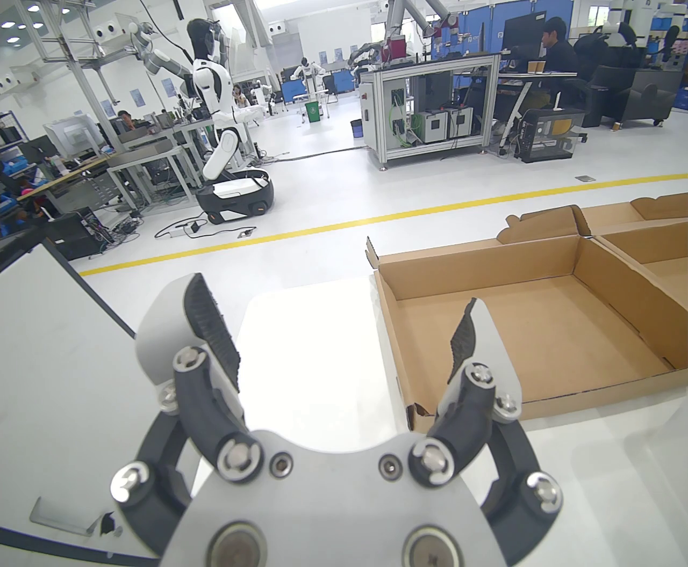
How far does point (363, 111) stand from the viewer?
2.89 m

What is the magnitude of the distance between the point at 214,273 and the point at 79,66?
3.29 meters

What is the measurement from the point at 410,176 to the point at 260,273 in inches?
70.74

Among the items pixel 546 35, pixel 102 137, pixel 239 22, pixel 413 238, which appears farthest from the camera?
pixel 239 22

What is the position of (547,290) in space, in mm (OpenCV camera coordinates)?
(321, 5, 376)

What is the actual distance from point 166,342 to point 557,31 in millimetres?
3856

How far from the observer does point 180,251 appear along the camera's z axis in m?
2.24

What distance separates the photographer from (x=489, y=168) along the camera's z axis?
240.0 centimetres

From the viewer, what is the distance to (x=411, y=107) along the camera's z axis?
9.294ft

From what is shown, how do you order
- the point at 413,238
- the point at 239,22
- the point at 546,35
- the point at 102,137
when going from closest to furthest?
the point at 413,238
the point at 546,35
the point at 102,137
the point at 239,22

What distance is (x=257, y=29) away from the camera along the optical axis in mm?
5314

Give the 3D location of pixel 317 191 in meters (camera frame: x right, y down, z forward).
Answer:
(-0.188, -1.019, 2.717)

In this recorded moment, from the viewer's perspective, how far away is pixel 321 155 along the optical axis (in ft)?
12.01

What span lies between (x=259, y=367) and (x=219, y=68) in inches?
100.87

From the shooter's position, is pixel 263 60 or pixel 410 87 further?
pixel 263 60

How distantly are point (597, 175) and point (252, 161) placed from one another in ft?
13.06

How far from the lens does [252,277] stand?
1.76 meters

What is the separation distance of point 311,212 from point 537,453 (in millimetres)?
2330

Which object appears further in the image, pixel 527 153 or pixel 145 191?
pixel 145 191

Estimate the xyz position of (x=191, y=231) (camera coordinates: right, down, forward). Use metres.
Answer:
(-1.423, -0.550, 2.499)

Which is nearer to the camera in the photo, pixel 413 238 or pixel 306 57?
pixel 413 238

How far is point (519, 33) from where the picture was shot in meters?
2.07

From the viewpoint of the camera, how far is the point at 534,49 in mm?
2051
